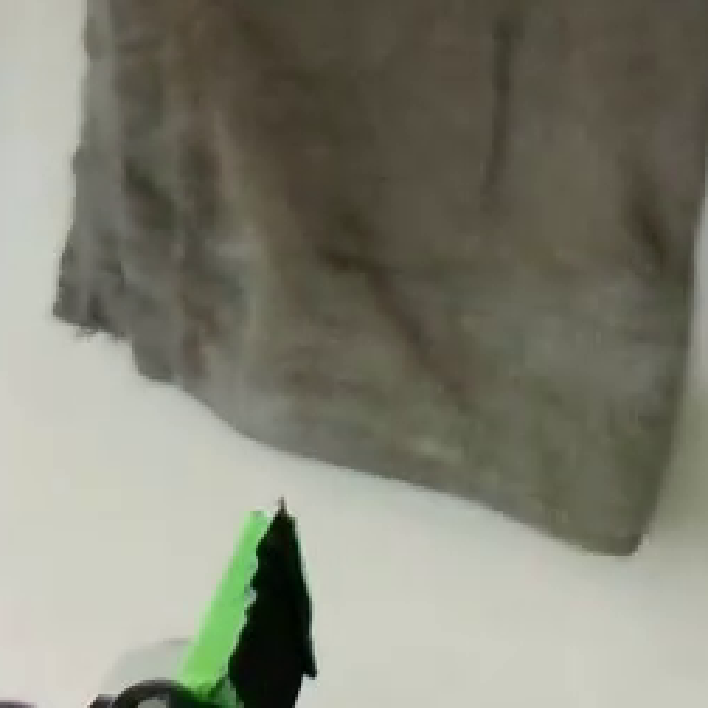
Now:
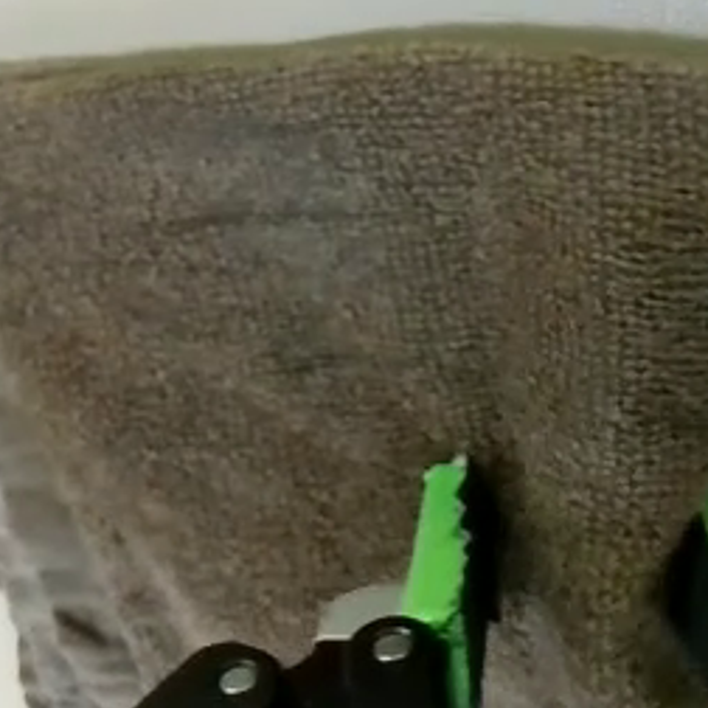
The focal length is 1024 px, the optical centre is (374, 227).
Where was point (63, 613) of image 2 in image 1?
[128, 167]
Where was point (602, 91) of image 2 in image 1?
out of view
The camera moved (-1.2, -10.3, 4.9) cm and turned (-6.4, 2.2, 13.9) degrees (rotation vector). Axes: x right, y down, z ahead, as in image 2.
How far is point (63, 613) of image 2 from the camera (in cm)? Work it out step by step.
In image 1: (128, 167)
Lens distortion: too large to triangulate
Depth ≈ 19.5 cm
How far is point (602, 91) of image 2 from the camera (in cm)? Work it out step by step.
In image 1: out of view, so can't triangulate
Depth ≈ 12.2 cm
